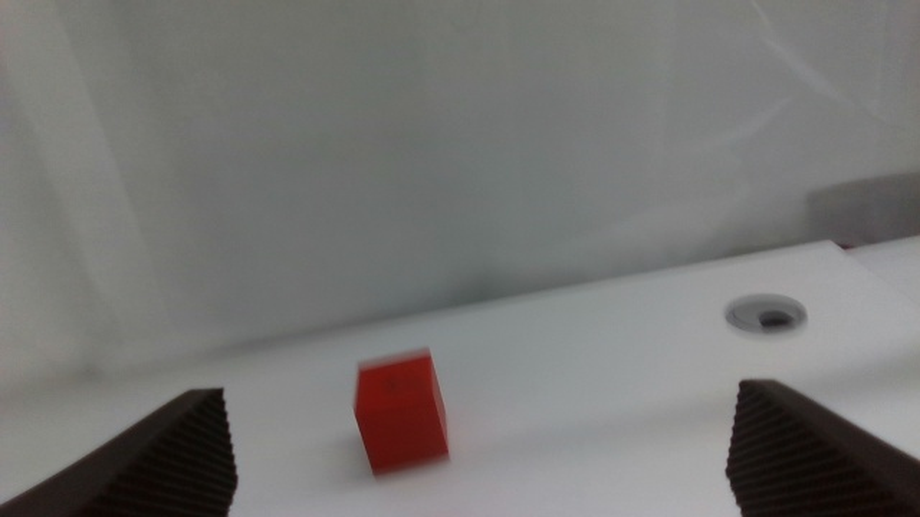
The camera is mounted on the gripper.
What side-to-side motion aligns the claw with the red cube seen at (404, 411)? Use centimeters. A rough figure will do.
It's 4 cm left.

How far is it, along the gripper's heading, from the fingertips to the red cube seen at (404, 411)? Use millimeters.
Around 239 mm forward.

